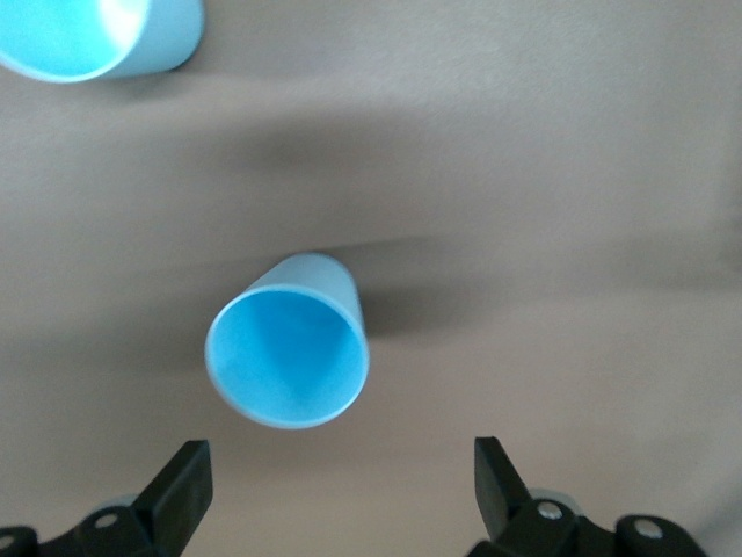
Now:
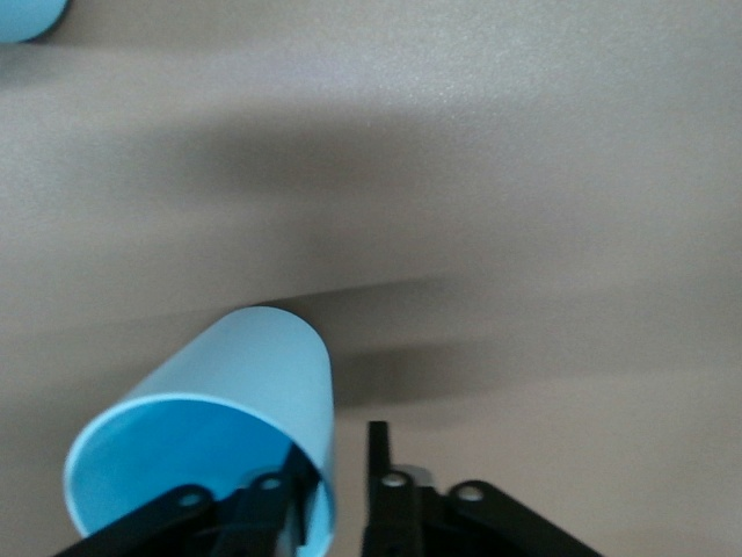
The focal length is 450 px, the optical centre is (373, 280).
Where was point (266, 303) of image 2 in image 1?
[310, 252]
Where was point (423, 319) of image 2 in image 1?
[420, 265]
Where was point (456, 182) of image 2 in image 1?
[444, 168]
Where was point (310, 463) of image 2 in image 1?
on the gripper
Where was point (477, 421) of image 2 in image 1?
[458, 343]
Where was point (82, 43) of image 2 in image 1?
[197, 71]
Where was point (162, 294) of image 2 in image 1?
[237, 244]
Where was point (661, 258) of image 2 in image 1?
[585, 223]
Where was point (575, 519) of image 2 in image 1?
[530, 421]
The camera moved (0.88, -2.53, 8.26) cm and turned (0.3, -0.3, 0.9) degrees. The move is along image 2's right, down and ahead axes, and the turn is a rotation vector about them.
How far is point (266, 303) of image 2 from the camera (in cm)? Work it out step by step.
In image 1: (310, 252)
Lens distortion: small
Without the rotation = (310, 252) rotated by (-0.3, 0.3, -0.9) degrees = (312, 255)
Disparity in y = 255 − 303 = -48 px
Pixels from centre = 255 − 280 = -25 px
Depth = (focal length × move down − pixels from centre × move ahead) ÷ disparity = (450 × (-2.53) − (-25) × 8.26) ÷ (-48) = (-1138.5 − (-206.5)) ÷ (-48) = -932 ÷ (-48) = 19.4 cm
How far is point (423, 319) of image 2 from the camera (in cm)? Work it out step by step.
In image 1: (420, 265)
Lens distortion: small
Without the rotation = (420, 265) rotated by (-0.3, 0.3, -0.9) degrees = (422, 267)
Disparity in y = 267 − 319 = -52 px
Pixels from centre = 267 − 280 = -13 px
Depth = (focal length × move down − pixels from centre × move ahead) ÷ disparity = (450 × (-2.53) − (-13) × 8.26) ÷ (-52) = (-1138.5 − (-107.38)) ÷ (-52) = -1031.12 ÷ (-52) = 19.8 cm
